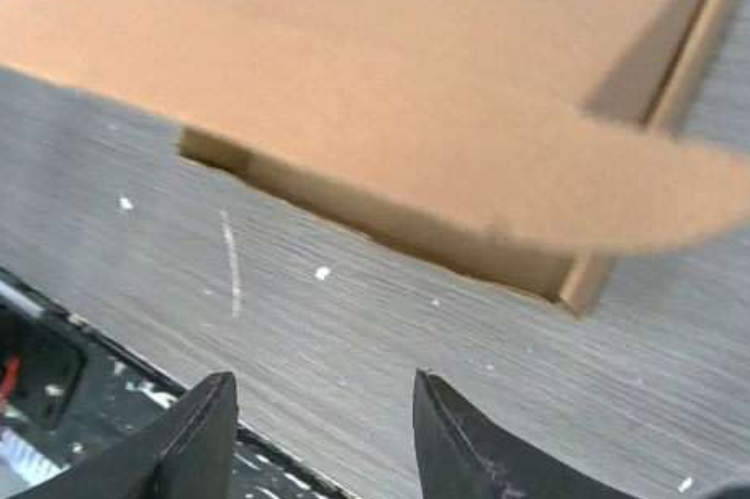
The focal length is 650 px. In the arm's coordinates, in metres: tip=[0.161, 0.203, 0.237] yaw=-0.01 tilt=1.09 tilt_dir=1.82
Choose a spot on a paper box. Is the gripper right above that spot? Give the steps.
Paper box: pixel (452, 80)
Where the gripper would land: (514, 396)
Offset right in the image: about 0.022 m (measured in the arm's xy plane; from this camera angle, the point appears left of the landing spot)
Offset up in the image: about 0.092 m
Image right, in the arm's axes = (cos(yaw), sin(yaw)) = (cos(-0.01), sin(-0.01)) = (1.000, -0.010)
Image up, in the arm's axes = (-sin(yaw), cos(yaw)) = (0.010, 1.000)
Move = offset right * image right + offset up * image up = 0.022 * (1.000, -0.010) + 0.092 * (0.010, 1.000) = (0.023, 0.092) m
Goal = tip + move = (0.161, 0.203) + (0.023, 0.092) = (0.184, 0.295) m
Length of the move = sqrt(0.023^2 + 0.092^2) = 0.095 m
Lined up (within 0.02 m)? 0.095 >= 0.02, so no
